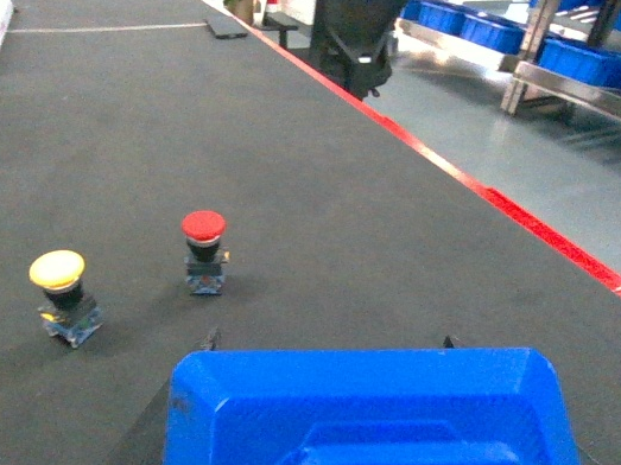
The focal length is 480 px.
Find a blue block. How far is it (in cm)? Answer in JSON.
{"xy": [373, 443], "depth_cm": 6.5}
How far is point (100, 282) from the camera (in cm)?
47.3
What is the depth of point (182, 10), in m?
1.434
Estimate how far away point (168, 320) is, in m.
0.439
